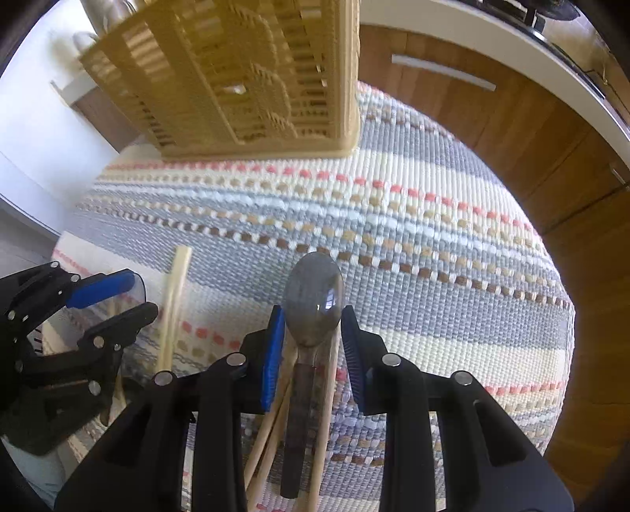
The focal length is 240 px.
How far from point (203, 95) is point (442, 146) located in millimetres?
173

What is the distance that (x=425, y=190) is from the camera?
5.66 inches

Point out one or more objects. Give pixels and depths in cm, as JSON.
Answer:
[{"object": "striped woven mat", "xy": [393, 236], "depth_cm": 13.7}, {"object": "grey spoon", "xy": [312, 303], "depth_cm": 11.3}]

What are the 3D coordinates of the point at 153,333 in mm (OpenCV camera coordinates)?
(-110, 53, 134)

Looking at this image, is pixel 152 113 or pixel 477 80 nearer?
pixel 152 113

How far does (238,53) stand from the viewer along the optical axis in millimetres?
87

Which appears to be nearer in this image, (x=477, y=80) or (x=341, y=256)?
(x=341, y=256)

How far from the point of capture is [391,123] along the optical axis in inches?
6.45

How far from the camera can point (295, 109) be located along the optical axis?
0.420ft

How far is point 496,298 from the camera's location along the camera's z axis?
118mm

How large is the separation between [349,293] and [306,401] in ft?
0.210

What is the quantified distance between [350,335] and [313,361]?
35mm

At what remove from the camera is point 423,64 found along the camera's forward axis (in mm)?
201

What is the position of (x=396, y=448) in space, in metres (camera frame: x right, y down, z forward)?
(0.021, 0.048, 0.044)

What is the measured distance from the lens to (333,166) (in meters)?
0.156

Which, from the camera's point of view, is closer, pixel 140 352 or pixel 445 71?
pixel 140 352

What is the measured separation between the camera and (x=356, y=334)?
9.5 centimetres

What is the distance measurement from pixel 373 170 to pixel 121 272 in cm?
17.9
